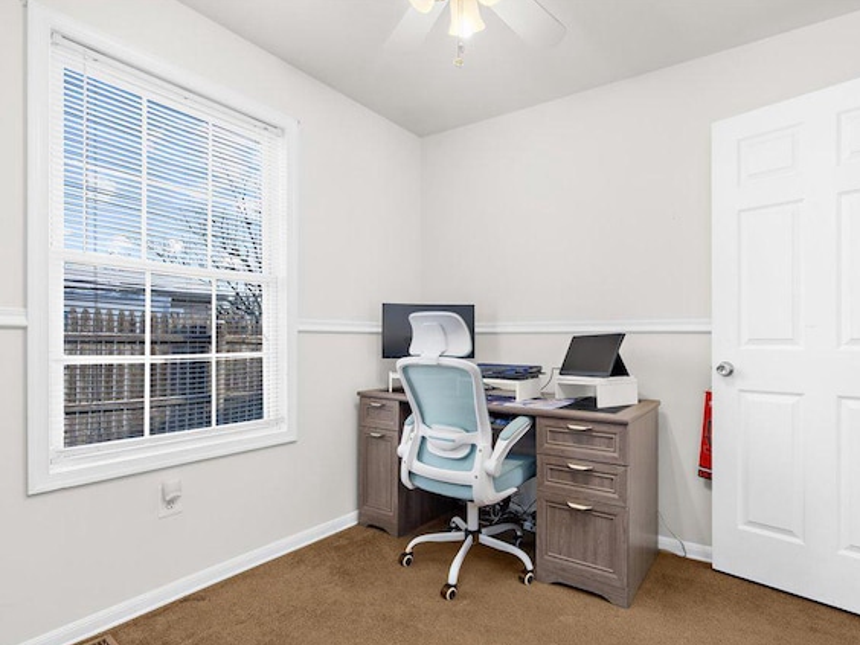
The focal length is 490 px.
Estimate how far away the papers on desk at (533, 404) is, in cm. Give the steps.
Opposite edges: (492, 402), (572, 402)
True span ≈ 41.0 cm
Span in the image = 572 − 492 = 80 px
Distance from the camera = focal length × true span ÷ span in the image = 490 × 41.0 ÷ 80 = 251.1 cm
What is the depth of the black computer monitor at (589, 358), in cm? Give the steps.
Opposite edges: (559, 372), (627, 368)
True span ≈ 35.0 cm
Span in the image = √((627 − 559)² + (372 − 368)²) = 68 px
Distance from the camera = focal length × true span ÷ span in the image = 490 × 35.0 ÷ 68 = 252.2 cm
